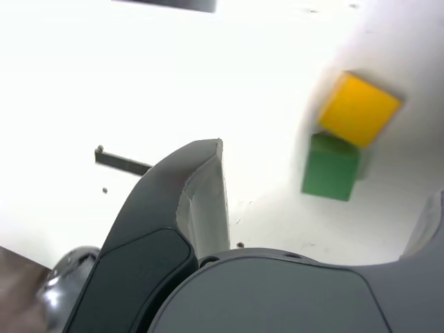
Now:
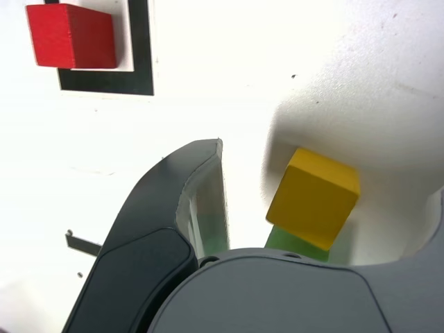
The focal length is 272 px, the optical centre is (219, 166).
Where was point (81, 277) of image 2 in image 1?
[107, 193]
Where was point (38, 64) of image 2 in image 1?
out of view
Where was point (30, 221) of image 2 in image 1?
[54, 137]
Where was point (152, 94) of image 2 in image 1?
[214, 11]
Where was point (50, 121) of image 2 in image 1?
[96, 32]
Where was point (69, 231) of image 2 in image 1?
[99, 147]
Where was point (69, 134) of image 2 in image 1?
[115, 47]
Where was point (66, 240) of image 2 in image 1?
[94, 157]
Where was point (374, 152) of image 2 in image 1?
[405, 77]
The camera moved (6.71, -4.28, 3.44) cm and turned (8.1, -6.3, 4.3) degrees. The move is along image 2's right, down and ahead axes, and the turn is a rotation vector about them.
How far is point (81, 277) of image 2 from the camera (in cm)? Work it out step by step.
Match in image 1: (107, 193)
Lens distortion: small
Corrected for the turn = (107, 193) rotated by (-8.1, 6.3, -4.3) degrees = (142, 238)
Parallax in x = 142 - 81 = 61 px
Pixels from centre = 142 - 219 = -77 px
Depth = (focal length × move right - pixels from centre × move ahead) / parallax = (272 × 6.71 - (-77) × 3.44) / 61 = (1825.12 - (-264.88)) / 61 = 2090 / 61 = 34.3 cm
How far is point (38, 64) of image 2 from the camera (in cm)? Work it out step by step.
Match in image 1: out of view, so can't triangulate
Depth ≈ 19.8 cm
